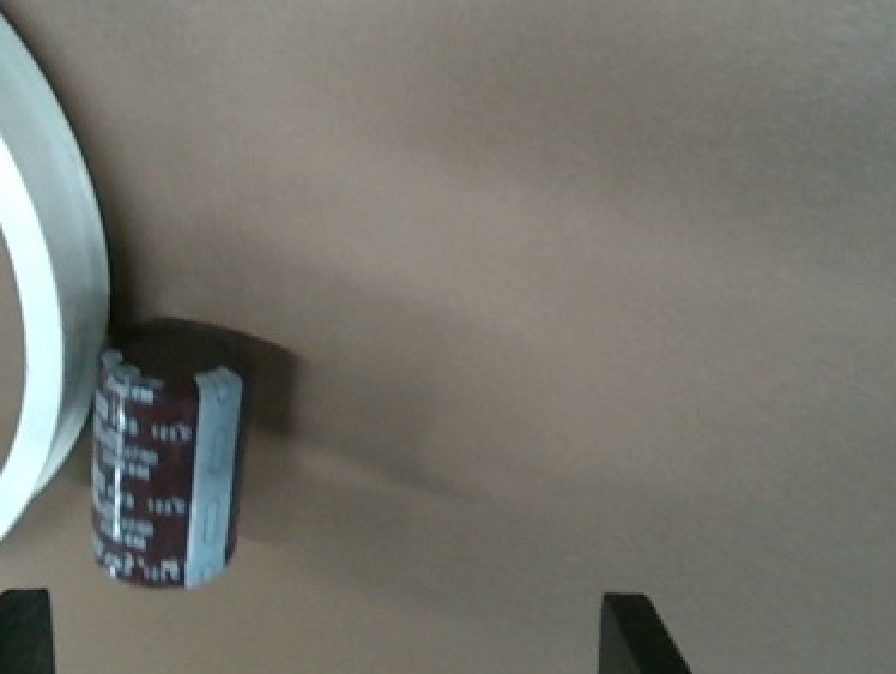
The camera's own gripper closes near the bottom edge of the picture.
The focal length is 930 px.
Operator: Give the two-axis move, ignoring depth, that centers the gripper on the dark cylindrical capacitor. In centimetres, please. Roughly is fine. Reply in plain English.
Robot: Just 3 centimeters left and 4 centimeters up.
